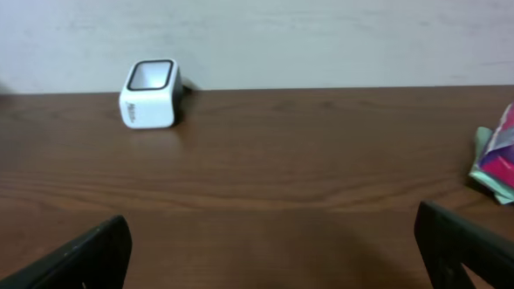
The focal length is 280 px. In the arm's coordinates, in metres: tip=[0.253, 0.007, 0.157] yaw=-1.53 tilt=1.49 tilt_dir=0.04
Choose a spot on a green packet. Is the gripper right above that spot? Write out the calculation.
Green packet: pixel (506, 194)
Spot straight below the gripper: below the picture
Offset right in the picture ≈ 0.256 m
Offset up in the picture ≈ 0.166 m
Picture right, in the arm's axes = (cos(yaw), sin(yaw)) = (cos(-1.53), sin(-1.53)) = (0.041, -0.999)
Picture up, in the arm's axes = (-sin(yaw), cos(yaw)) = (0.999, 0.041)
Move = offset right × picture right + offset up × picture up = 0.256 × (0.041, -0.999) + 0.166 × (0.999, 0.041) = (0.176, -0.249) m
Goal = tip + move = (0.253, 0.007) + (0.176, -0.249) = (0.429, -0.242) m
Distance to move = √(0.176² + (-0.249)²) = 0.305 m
Lined up (within 0.02 m)? 0.305 ≥ 0.02, so no
